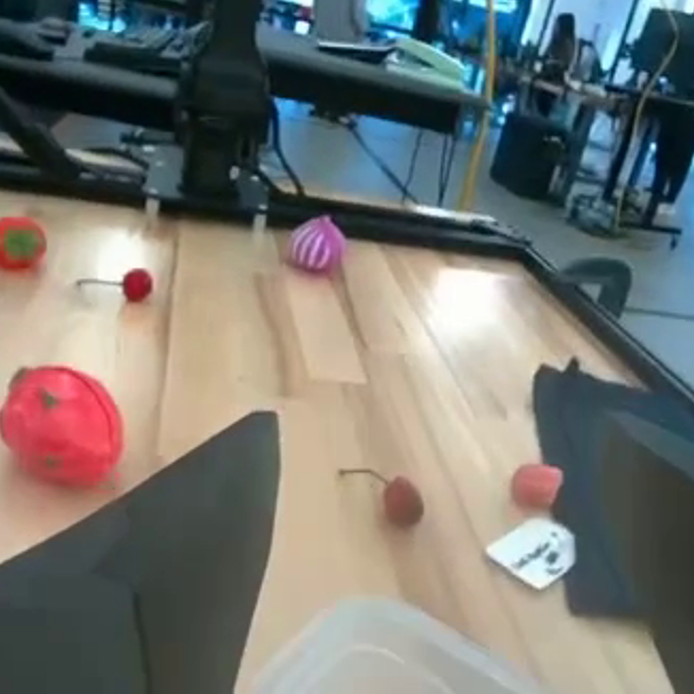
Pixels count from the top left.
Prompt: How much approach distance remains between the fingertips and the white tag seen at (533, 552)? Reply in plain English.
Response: The forward offset of the white tag seen at (533, 552) from the gripper's fingertips along the gripper's axis is 19.3 cm.

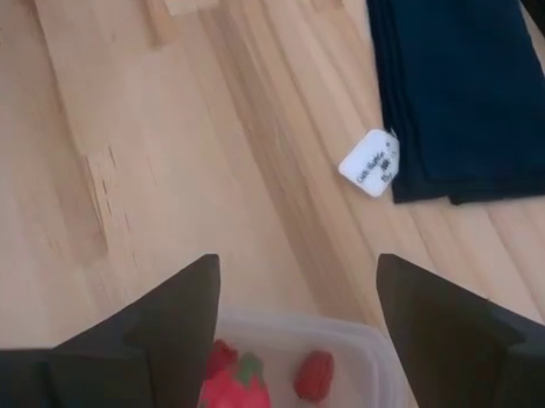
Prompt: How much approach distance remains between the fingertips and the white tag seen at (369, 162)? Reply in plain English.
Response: The forward offset of the white tag seen at (369, 162) from the gripper's fingertips along the gripper's axis is 16.5 cm.

